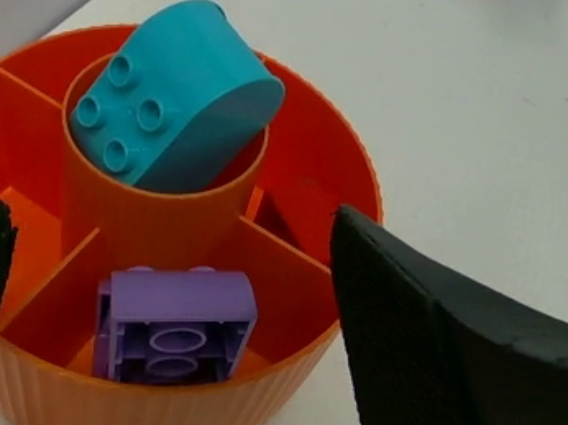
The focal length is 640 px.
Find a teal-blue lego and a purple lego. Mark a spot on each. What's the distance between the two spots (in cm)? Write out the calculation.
Teal-blue lego: at (186, 94), depth ≈ 16.3 cm
Purple lego: at (171, 327), depth ≈ 14.5 cm
Offset in the image plane ≈ 5.4 cm
Depth offset = 16.3 − 14.5 = 1.8 cm
Distance = √(offset in the image plane² + depth offset²) = √(5.4² + 1.8²) = 5.7 cm
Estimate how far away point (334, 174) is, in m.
0.239
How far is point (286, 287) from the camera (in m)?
0.202
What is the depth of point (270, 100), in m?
0.177
